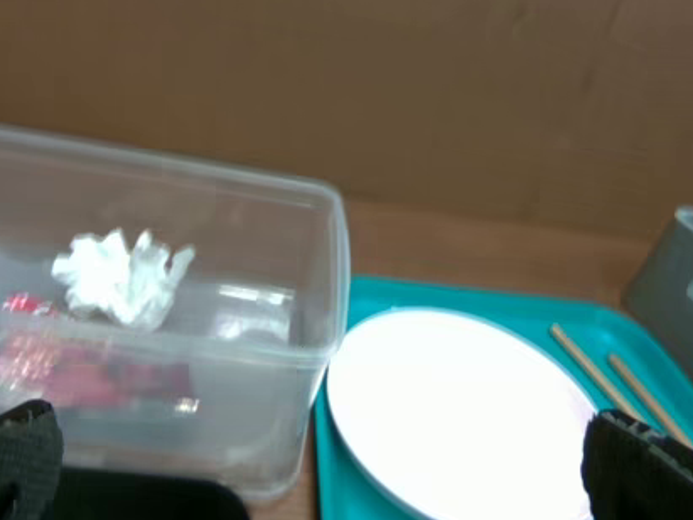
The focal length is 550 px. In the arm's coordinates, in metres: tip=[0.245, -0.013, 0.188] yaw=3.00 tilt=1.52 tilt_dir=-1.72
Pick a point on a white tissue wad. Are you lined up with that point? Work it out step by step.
White tissue wad: at (118, 281)
Where the gripper would land if lowered vertically: below the picture
Offset right in the picture ≈ -0.109 m
Offset up in the picture ≈ 0.231 m
Picture right, in the arm's axes = (cos(yaw), sin(yaw)) = (cos(3.00), sin(3.00)) = (-0.990, 0.141)
Picture up, in the arm's axes = (-sin(yaw), cos(yaw)) = (-0.141, -0.990)
Move = offset right * picture right + offset up * picture up = -0.109 * (-0.990, 0.141) + 0.231 * (-0.141, -0.990) = (0.075, -0.244) m
New position = tip + move = (0.245, -0.013) + (0.075, -0.244) = (0.320, -0.257) m
Length of the move = sqrt(0.075^2 + (-0.244)^2) = 0.255 m
Lined up (within 0.02 m)? 0.255 >= 0.02, so no
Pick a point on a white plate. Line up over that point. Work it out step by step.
White plate: at (461, 411)
Where the gripper would land if lowered vertically: below the picture
Offset right in the picture ≈ 0.131 m
Offset up in the picture ≈ 0.200 m
Picture right, in the arm's axes = (cos(yaw), sin(yaw)) = (cos(3.00), sin(3.00)) = (-0.990, 0.141)
Picture up, in the arm's axes = (-sin(yaw), cos(yaw)) = (-0.141, -0.990)
Move = offset right * picture right + offset up * picture up = 0.131 * (-0.990, 0.141) + 0.200 * (-0.141, -0.990) = (-0.158, -0.180) m
New position = tip + move = (0.245, -0.013) + (-0.158, -0.180) = (0.087, -0.193) m
Length of the move = sqrt((-0.158)^2 + (-0.180)^2) = 0.240 m
Lined up to begin with (within 0.02 m)? 0.240 >= 0.02, so no
